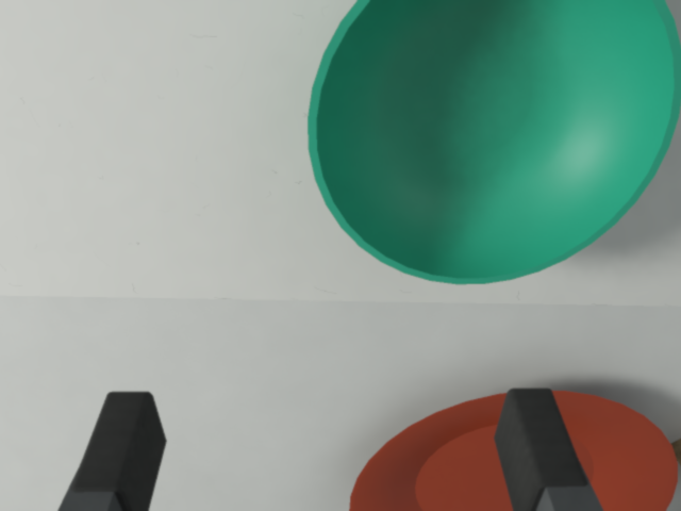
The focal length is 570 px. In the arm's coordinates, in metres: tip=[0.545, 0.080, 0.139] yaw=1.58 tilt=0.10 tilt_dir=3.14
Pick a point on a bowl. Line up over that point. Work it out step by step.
Bowl: pixel (491, 128)
Going straight down, the gripper lands at: (329, 205)
Error right in the picture ≈ 0.064 m
Error up in the picture ≈ 0.016 m
Picture right, in the arm's axes = (cos(yaw), sin(yaw)) = (cos(1.58), sin(1.58)) = (-0.009, 1.000)
Picture up, in the arm's axes = (-sin(yaw), cos(yaw)) = (-1.000, -0.009)
Move = error right · picture right + error up · picture up = 0.064 · (-0.009, 1.000) + 0.016 · (-1.000, -0.009) = (-0.017, 0.064) m
Goal = tip + move = (0.545, 0.080) + (-0.017, 0.064) = (0.528, 0.144) m
Distance to move = √((-0.017)² + 0.064²) = 0.066 m
Lined up already (within 0.02 m)? 0.066 ≥ 0.02, so no
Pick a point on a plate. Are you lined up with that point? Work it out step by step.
Plate: pixel (470, 470)
Going straight down, the gripper lands at: (329, 205)
Error right in the picture ≈ 0.083 m
Error up in the picture ≈ -0.197 m
Picture right, in the arm's axes = (cos(yaw), sin(yaw)) = (cos(1.58), sin(1.58)) = (-0.009, 1.000)
Picture up, in the arm's axes = (-sin(yaw), cos(yaw)) = (-1.000, -0.009)
Move = error right · picture right + error up · picture up = 0.083 · (-0.009, 1.000) + (-0.197) · (-1.000, -0.009) = (0.196, 0.085) m
Goal = tip + move = (0.545, 0.080) + (0.196, 0.085) = (0.741, 0.165) m
Distance to move = √(0.196² + 0.085²) = 0.214 m
Lined up (within 0.02 m)? 0.214 ≥ 0.02, so no
